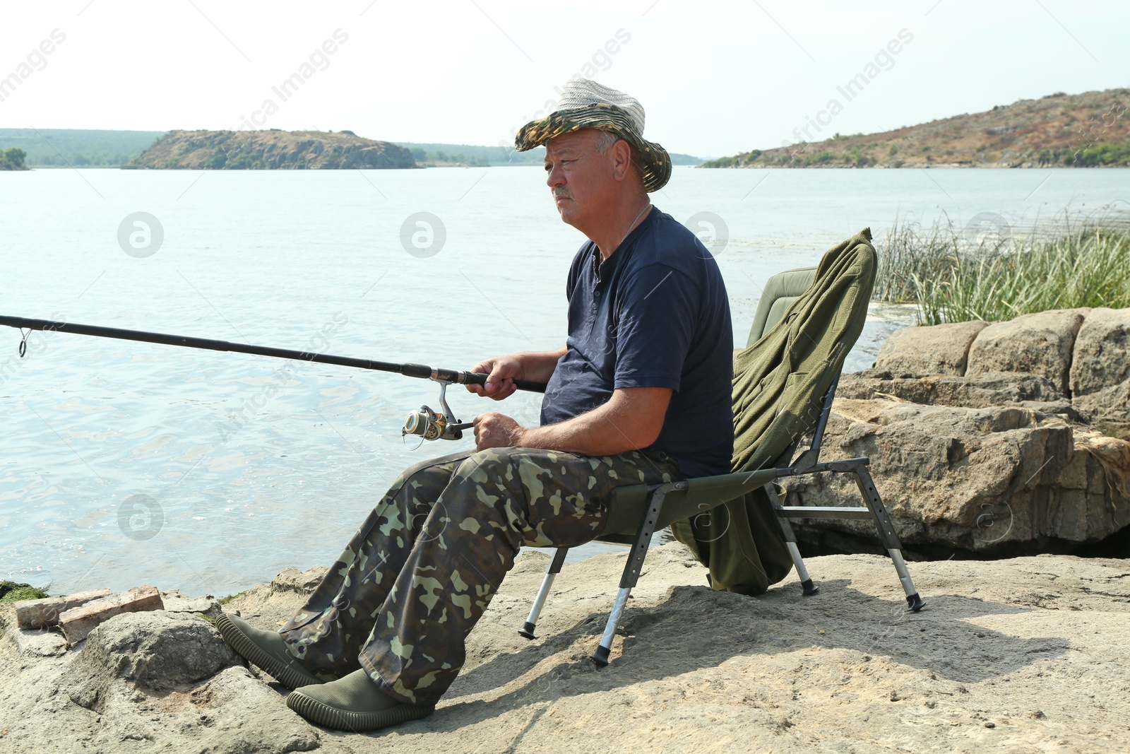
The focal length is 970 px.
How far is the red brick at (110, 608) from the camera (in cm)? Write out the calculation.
Edges: (63, 630), (159, 591)
True size ≈ 36.8 cm
Size in the image = √((159 − 63)² + (630 − 591)²) = 104 px
Distance = focal length × true size / size in the image = 970 × 36.8 / 104 = 343.2 cm
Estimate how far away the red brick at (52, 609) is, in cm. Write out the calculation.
Edges: (14, 608), (111, 592)
True size ≈ 36.5 cm
Size in the image = √((111 − 14)² + (608 − 592)²) = 98 px
Distance = focal length × true size / size in the image = 970 × 36.5 / 98 = 361.3 cm
